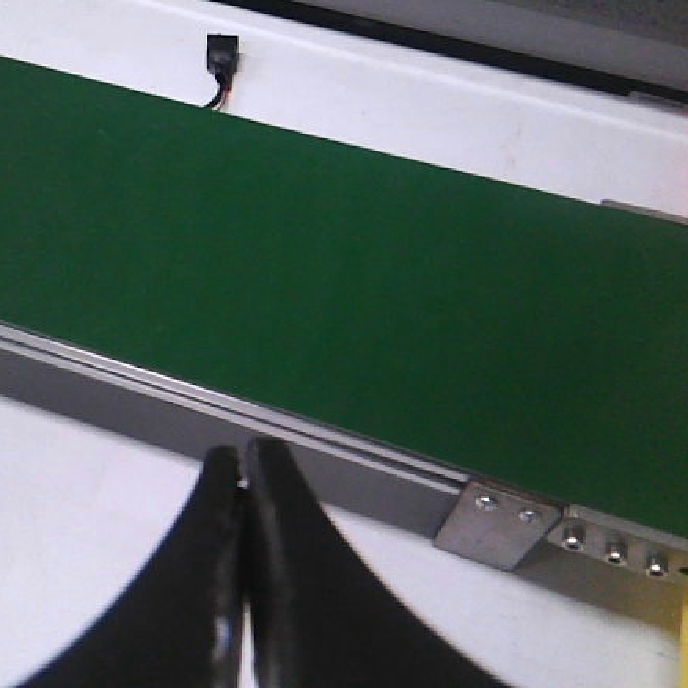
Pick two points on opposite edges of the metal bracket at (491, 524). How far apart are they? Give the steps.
Real size ≈ 3.3 cm
Edges: (451, 511), (539, 540)
Size in pixels = sqrt((539 - 451)^2 + (540 - 511)^2) = 93 px
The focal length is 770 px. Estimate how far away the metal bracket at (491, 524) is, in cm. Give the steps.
Depth = focal length * real size / size in pixels = 770 * 3.3 / 93 = 27.3 cm
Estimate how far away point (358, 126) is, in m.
0.479
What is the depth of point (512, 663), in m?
0.306
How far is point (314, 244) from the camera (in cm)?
33.7
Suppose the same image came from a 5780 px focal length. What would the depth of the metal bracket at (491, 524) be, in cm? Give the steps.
Depth = focal length * real size / size in pixels = 5780 * 3.3 / 93 = 205.1 cm
